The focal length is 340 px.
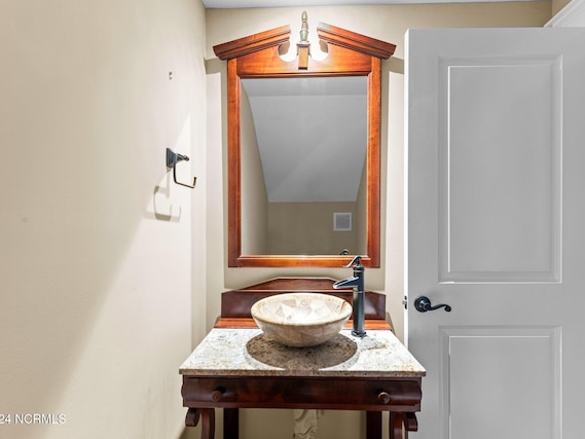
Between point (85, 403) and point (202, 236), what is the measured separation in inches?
37.3

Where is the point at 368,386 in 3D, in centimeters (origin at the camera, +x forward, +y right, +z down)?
(115, 26, 56)

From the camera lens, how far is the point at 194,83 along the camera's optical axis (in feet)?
5.41

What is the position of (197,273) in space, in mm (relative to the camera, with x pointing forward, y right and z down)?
(1713, -467, 270)

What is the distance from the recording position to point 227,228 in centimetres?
181

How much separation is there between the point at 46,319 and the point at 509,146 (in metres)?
1.68

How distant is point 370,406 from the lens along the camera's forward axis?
3.75ft

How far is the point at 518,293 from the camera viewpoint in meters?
1.42

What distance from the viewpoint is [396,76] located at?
1.74 metres

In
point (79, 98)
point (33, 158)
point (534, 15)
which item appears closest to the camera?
point (33, 158)

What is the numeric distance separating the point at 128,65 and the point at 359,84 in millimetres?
1095

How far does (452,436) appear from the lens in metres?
1.44

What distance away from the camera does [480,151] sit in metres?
1.43

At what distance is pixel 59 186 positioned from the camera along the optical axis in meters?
0.81

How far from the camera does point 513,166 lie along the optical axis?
1.42m

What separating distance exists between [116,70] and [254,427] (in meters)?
1.75

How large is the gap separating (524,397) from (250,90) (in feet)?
6.22

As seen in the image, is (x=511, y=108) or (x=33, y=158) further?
(x=511, y=108)

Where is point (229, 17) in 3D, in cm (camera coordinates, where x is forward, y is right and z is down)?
(179, -33, -105)

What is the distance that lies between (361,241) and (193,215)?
0.85m

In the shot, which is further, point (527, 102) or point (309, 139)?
point (309, 139)

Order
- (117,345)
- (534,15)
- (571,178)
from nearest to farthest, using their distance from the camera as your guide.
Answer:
(117,345), (571,178), (534,15)

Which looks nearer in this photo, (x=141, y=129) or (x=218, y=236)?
(x=141, y=129)
